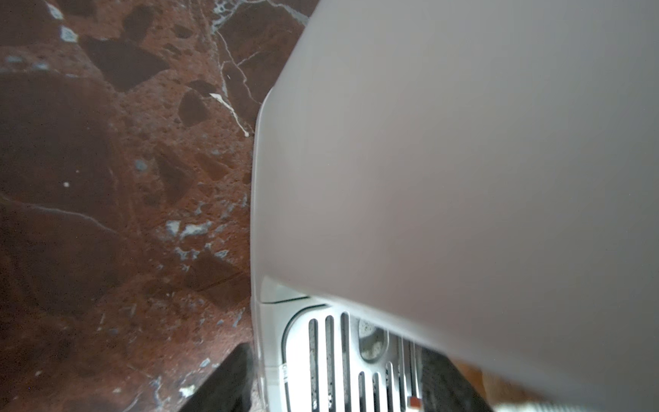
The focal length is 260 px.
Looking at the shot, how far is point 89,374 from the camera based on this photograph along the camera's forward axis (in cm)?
10.7

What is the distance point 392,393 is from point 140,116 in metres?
0.195

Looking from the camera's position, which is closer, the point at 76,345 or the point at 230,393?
the point at 230,393

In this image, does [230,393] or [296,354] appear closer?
[230,393]

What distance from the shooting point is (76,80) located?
0.381ft

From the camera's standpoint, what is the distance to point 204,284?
12.9cm

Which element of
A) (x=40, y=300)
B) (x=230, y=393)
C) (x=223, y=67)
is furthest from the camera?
(x=223, y=67)

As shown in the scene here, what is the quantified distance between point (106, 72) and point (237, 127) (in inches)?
2.33

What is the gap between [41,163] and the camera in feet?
0.356

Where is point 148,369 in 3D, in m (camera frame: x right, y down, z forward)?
(-0.081, 0.069, 0.116)

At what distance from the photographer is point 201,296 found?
128mm

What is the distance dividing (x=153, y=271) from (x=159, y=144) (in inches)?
2.26

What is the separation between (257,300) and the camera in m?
0.134

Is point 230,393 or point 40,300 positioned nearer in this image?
point 230,393

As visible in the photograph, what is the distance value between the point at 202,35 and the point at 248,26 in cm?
2.7

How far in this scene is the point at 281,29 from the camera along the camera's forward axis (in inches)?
6.41

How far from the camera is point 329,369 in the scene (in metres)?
0.143

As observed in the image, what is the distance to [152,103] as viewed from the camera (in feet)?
0.420

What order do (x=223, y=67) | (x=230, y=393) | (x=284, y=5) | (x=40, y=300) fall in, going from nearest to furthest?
(x=230, y=393) < (x=40, y=300) < (x=223, y=67) < (x=284, y=5)

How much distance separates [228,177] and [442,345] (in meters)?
0.122

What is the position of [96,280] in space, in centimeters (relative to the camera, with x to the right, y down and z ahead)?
(-10.0, 3.0, 11.2)

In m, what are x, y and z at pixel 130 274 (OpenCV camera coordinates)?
(-0.090, 0.029, 0.117)

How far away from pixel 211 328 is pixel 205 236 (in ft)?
0.141
